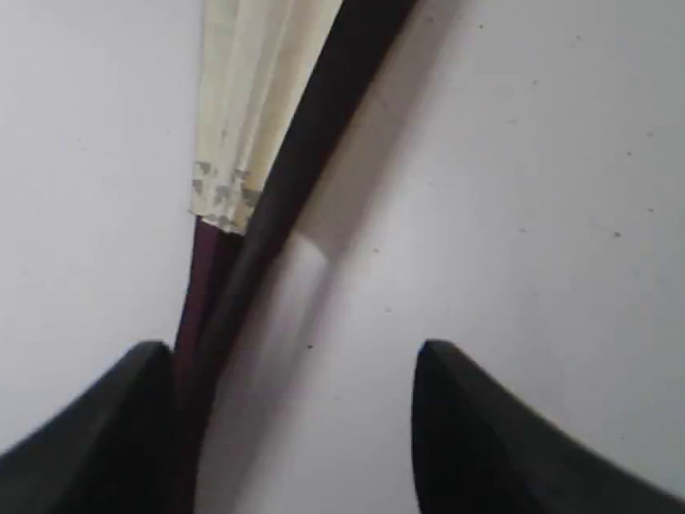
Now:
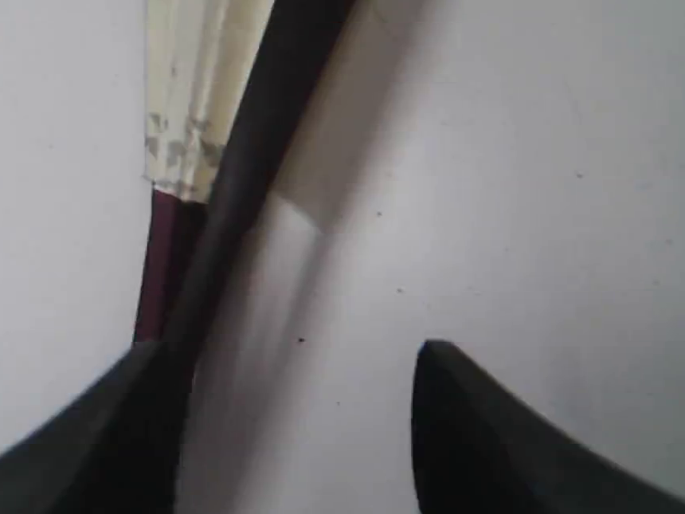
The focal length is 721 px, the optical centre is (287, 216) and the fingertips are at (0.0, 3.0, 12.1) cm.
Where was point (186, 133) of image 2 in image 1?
[231, 180]
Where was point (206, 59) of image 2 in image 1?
[250, 125]
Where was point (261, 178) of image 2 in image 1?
[288, 218]
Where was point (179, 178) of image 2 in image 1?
[223, 214]
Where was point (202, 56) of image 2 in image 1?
[247, 123]
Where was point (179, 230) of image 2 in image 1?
[220, 254]
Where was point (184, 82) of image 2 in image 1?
[232, 141]
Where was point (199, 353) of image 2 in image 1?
[229, 356]
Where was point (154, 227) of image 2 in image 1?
[197, 251]
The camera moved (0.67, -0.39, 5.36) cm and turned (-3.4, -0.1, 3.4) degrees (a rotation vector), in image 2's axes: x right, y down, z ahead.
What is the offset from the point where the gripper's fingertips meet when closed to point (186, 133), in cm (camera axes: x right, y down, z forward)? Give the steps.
Same point in image 1: (231, 180)
Lens distortion: small
Corrected for the turn = (231, 180) rotated by (3.4, 0.1, -3.4) degrees = (229, 140)
Parallax in x = 229 − 186 = 43 px
Pixels from centre = 229 − 287 = -58 px
Depth = (focal length × move right − pixels from centre × move ahead) / parallax = (721 × 0.67 − (-58) × 5.36) / 43 = (483.07 − (-310.88)) / 43 = 793.95 / 43 = 18.5 cm
Right of the camera = (x − centre x) × depth / focal length = (186 − 287) × 18.5 / 721 = -2.6 cm
Down from the camera = (y − centre y) × depth / focal length = (133 − 216) × 18.5 / 721 = -2.1 cm
Offset = (right, down, depth) − fingertips = (-2.6, -2.1, 18.5) − (0.0, 3.0, 12.1) = (-2.6, -5.1, 6.4) cm
Would closing now pinch that exact spot? no
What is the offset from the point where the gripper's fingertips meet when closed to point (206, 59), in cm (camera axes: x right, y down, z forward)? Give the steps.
Same point in image 1: (250, 125)
Lens distortion: small
Corrected for the turn = (250, 125) rotated by (3.4, 0.1, -3.4) degrees = (244, 84)
Parallax in x = 244 − 206 = 38 px
Pixels from centre = 244 − 287 = -43 px
Depth = (focal length × move right − pixels from centre × move ahead) / parallax = (721 × 0.67 − (-43) × 5.36) / 38 = (483.07 − (-230.48)) / 38 = 713.55 / 38 = 18.8 cm
Right of the camera = (x − centre x) × depth / focal length = (206 − 287) × 18.8 / 721 = -2.1 cm
Down from the camera = (y − centre y) × depth / focal length = (59 − 216) × 18.8 / 721 = -4.1 cm
Offset = (right, down, depth) − fingertips = (-2.1, -4.1, 18.8) − (0.0, 3.0, 12.1) = (-2.1, -7.1, 6.7) cm
Would closing now pinch that exact spot? no
